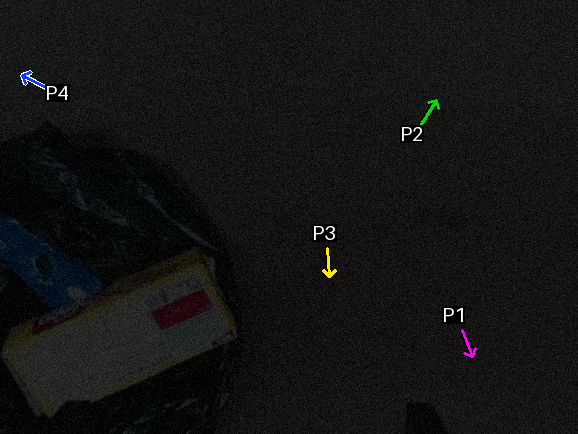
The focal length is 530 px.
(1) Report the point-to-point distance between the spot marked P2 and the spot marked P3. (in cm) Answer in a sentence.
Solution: That's roughly 22.3 centimetres.
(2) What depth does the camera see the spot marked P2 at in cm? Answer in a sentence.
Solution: The spot marked P2 sits about 56.7 centimetres away.
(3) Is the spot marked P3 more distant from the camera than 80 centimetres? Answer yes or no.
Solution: no
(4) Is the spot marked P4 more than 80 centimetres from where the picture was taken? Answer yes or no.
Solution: no
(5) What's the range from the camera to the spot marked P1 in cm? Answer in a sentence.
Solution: I'd say 65.3 centimetres.
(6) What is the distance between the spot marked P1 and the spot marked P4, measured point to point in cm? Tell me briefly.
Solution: Around 59.3 centimetres, point to point.
